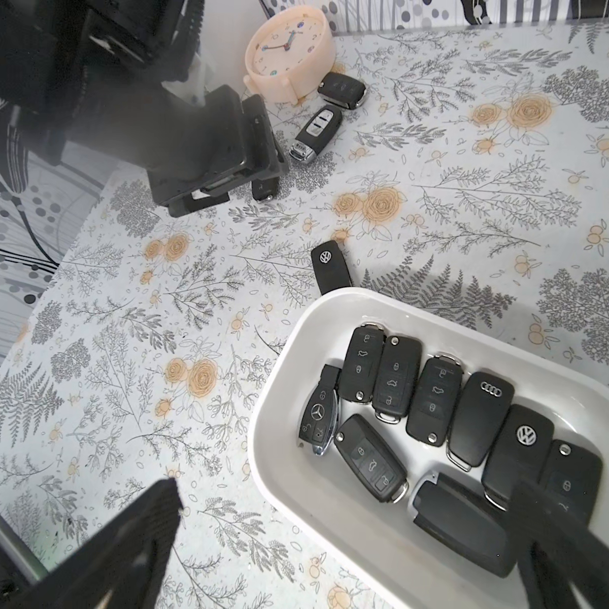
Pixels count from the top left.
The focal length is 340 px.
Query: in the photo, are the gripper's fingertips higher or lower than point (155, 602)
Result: In the photo, the gripper's fingertips appear higher than point (155, 602).
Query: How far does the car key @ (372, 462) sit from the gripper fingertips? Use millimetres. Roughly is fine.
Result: I estimate 193 mm.
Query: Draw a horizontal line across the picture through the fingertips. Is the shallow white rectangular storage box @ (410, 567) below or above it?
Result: In the picture, the shallow white rectangular storage box @ (410, 567) is below the fingertips.
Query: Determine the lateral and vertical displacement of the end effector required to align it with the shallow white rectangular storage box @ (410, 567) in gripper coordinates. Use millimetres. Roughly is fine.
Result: It's 48 mm to the right and 178 mm down.
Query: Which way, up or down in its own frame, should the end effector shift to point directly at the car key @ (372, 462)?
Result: For pointing at the car key @ (372, 462), the required vertical shift in the end effector's frame is down.
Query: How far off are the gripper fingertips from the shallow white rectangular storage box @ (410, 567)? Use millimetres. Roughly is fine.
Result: My estimate: 201 mm.
